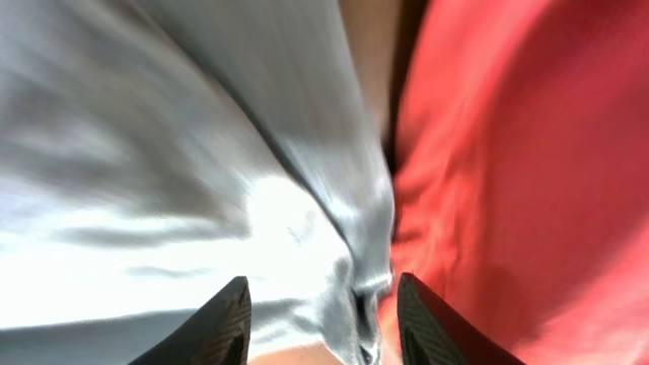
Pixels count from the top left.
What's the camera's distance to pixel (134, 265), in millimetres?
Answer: About 117 mm.
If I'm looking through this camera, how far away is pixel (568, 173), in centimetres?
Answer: About 9.2 cm.
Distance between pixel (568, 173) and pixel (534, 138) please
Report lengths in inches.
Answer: About 0.5 in.
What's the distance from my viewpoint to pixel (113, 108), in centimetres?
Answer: About 9.0 cm.
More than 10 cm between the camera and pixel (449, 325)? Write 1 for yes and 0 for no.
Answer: 0
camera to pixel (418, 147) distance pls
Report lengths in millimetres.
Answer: About 103 mm.
